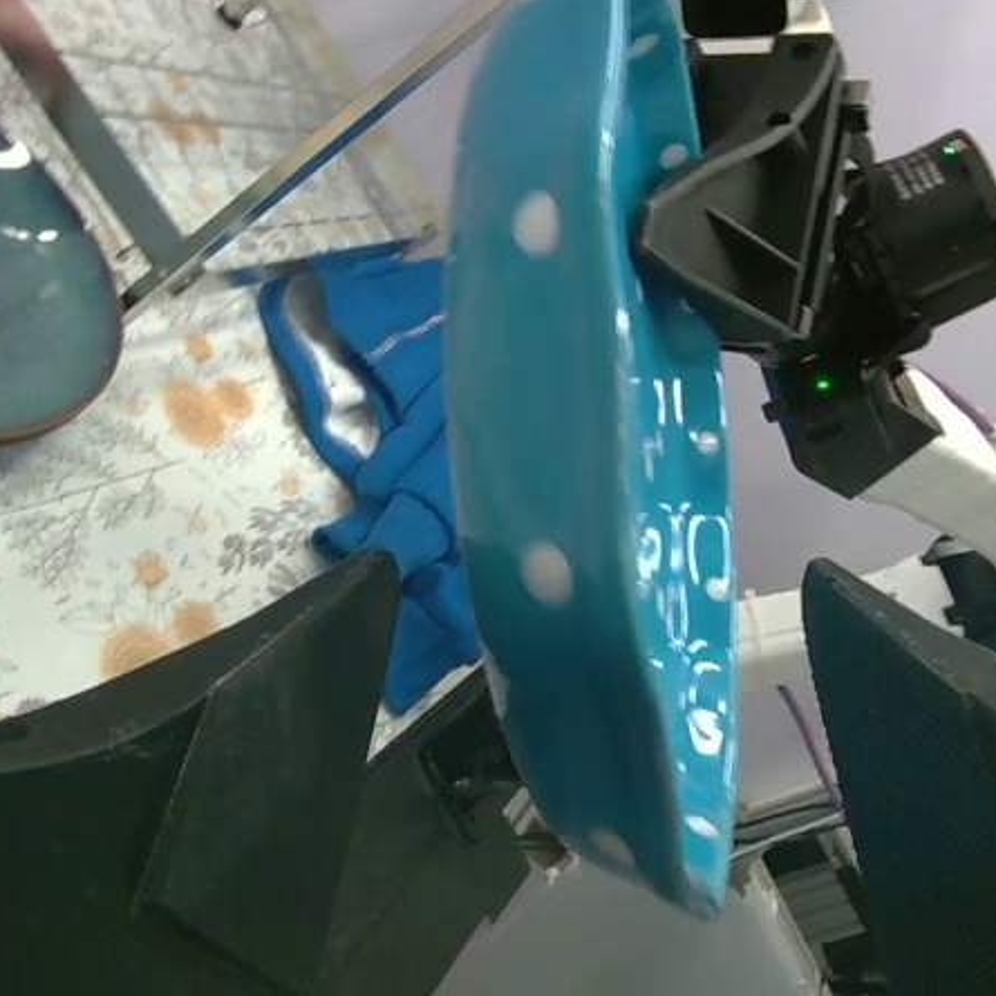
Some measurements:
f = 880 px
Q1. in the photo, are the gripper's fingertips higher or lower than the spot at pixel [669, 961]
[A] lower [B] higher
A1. [B] higher

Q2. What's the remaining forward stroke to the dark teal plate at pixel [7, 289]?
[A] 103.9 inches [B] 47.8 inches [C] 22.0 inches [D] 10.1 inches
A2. [D] 10.1 inches

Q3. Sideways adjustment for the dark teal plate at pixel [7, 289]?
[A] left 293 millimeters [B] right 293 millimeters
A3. [A] left 293 millimeters

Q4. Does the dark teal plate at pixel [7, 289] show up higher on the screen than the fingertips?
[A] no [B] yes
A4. [B] yes

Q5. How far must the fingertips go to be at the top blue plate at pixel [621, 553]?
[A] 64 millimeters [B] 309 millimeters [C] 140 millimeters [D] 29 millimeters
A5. [D] 29 millimeters

